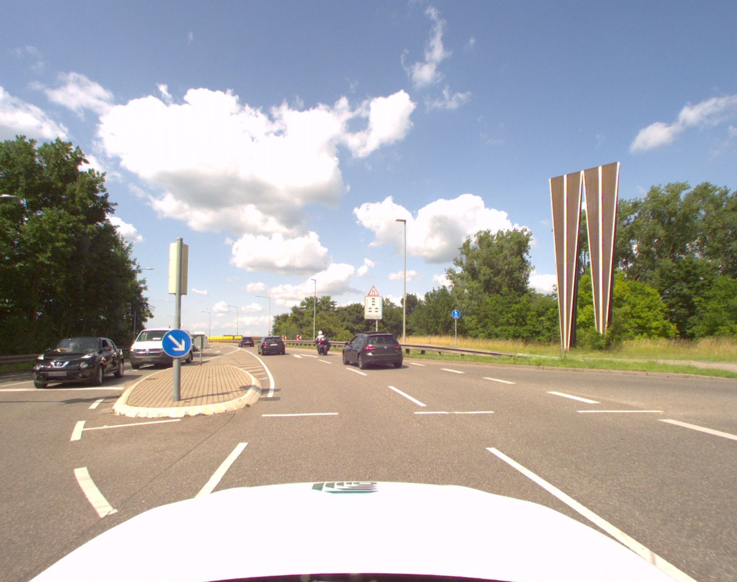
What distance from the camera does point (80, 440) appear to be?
5358 mm

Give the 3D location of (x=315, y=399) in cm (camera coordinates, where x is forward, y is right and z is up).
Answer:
(901, -124, -250)

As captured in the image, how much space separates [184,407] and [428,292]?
66.6 metres

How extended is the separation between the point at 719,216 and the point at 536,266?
86.6ft

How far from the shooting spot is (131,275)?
29342 millimetres

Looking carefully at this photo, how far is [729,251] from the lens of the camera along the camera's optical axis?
69.1 m

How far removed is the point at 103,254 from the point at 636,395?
95.1 feet

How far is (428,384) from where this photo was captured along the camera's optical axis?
1112cm

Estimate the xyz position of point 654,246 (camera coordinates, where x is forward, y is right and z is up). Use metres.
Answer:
(75.30, 49.93, 7.18)

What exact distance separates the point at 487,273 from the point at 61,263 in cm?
6797

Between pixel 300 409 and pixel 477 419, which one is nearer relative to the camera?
pixel 477 419

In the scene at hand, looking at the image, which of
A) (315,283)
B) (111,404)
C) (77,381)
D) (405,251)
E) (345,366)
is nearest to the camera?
(111,404)

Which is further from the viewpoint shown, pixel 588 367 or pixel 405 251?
pixel 405 251

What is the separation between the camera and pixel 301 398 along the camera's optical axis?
29.9 ft

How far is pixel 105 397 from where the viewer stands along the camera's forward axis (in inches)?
372

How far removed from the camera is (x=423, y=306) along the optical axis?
7130cm

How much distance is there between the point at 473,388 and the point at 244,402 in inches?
228

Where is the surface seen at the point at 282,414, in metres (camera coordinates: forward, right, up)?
(7.23, -1.63, -2.30)

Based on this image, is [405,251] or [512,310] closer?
[405,251]

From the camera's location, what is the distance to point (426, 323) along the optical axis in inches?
2771

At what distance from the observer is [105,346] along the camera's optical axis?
543 inches

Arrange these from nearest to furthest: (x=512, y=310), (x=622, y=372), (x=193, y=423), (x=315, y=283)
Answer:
(x=193, y=423), (x=622, y=372), (x=315, y=283), (x=512, y=310)

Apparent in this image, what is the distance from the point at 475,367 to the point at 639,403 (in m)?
7.63
